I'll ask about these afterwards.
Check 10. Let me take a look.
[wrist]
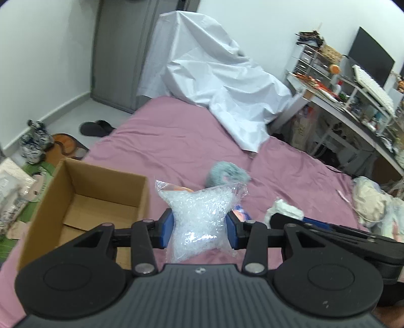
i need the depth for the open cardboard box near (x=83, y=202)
0.290 m
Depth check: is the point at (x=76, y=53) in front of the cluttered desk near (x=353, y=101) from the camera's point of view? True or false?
False
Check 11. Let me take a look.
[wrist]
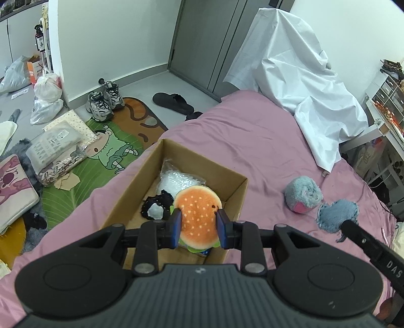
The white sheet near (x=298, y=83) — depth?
0.636 m
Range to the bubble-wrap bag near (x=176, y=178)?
0.304 m
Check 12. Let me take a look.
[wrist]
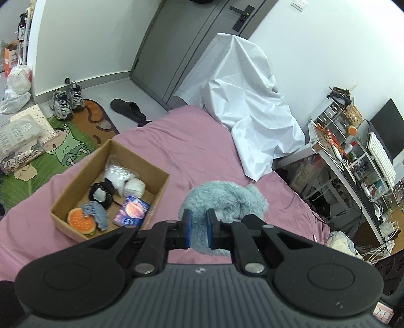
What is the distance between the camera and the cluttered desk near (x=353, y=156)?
0.808 m
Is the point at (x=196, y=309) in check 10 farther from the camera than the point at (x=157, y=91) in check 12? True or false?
False
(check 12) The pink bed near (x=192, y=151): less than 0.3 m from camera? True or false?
False
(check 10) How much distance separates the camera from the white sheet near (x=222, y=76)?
0.731 m
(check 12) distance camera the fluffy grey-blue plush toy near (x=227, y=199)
0.162 m
